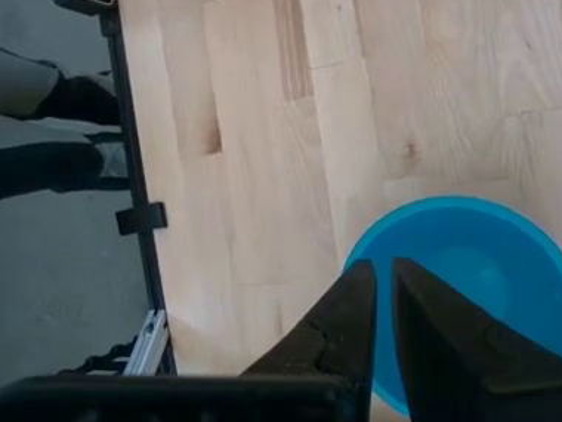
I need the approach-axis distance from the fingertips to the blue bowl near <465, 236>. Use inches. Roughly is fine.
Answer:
8 in
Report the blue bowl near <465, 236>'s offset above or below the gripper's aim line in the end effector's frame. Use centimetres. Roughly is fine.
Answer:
Down: 9 cm
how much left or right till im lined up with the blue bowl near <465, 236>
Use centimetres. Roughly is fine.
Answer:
Right: 8 cm
